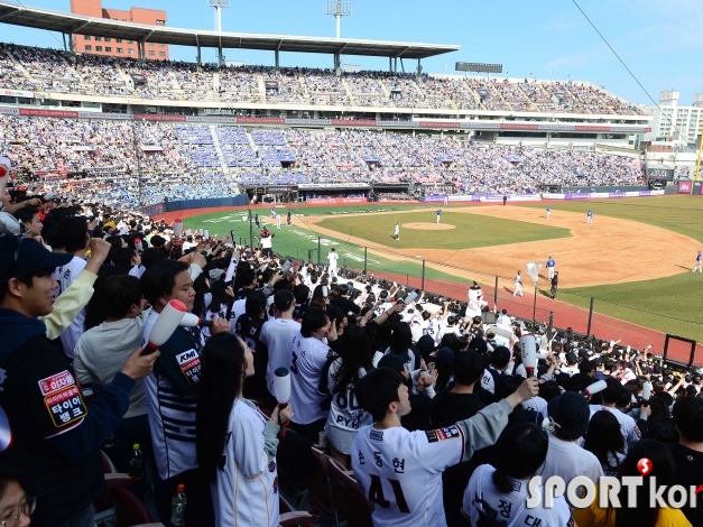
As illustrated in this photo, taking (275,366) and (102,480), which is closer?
(102,480)

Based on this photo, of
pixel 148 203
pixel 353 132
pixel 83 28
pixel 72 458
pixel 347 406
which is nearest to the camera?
pixel 72 458

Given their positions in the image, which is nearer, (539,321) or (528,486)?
(528,486)

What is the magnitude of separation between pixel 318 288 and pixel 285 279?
12.3ft

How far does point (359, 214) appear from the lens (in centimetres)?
5084

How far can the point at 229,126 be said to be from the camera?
66727mm

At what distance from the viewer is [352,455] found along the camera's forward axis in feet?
12.4

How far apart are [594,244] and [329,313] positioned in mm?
34348

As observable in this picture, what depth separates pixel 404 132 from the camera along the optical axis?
3102 inches

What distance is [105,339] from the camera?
4.21 metres

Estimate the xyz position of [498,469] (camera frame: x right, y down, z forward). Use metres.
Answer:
(0.95, 1.32, 3.38)

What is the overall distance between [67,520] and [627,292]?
26778 mm

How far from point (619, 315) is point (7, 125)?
53.9 metres

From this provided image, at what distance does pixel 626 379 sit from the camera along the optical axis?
39.3 feet

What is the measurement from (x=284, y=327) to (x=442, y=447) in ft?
9.38

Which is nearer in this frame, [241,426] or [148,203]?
[241,426]

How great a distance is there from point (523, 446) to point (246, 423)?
5.65 feet

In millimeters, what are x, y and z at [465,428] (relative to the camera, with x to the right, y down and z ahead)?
(753, 1087, 3456)

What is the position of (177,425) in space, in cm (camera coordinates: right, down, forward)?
(-123, 115, 378)

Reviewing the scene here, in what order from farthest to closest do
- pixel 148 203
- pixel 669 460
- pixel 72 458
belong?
pixel 148 203 > pixel 669 460 > pixel 72 458

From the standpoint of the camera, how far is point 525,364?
4.56m

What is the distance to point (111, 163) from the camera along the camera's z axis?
171 ft

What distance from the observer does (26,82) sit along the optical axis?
181 feet
